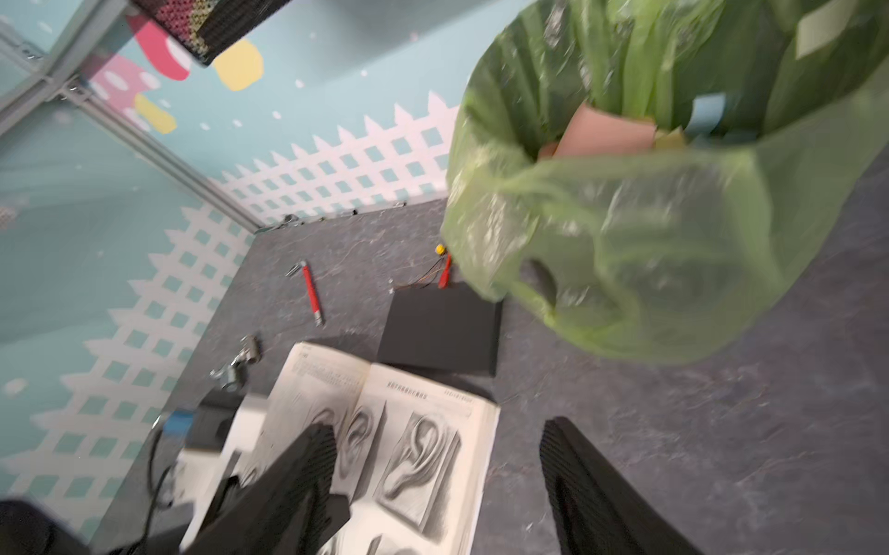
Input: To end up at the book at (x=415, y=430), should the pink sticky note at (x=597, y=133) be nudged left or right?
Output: left
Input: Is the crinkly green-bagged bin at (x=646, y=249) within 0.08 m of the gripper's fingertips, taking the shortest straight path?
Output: no
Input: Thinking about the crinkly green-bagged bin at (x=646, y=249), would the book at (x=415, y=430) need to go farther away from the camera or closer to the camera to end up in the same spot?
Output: closer
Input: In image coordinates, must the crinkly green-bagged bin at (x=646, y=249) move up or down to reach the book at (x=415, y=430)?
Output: down
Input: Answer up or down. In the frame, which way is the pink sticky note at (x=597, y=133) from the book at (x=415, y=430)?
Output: up
